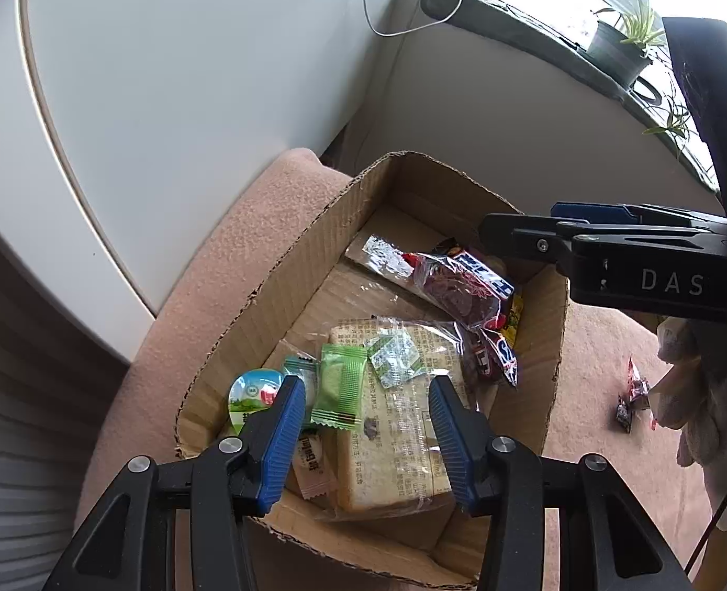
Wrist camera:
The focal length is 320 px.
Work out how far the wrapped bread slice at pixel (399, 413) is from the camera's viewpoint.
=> Roughly 16.0cm
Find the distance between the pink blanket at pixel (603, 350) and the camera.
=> Roughly 27.0cm
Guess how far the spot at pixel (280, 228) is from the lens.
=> Roughly 24.5cm
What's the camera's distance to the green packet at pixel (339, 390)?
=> Roughly 16.3cm
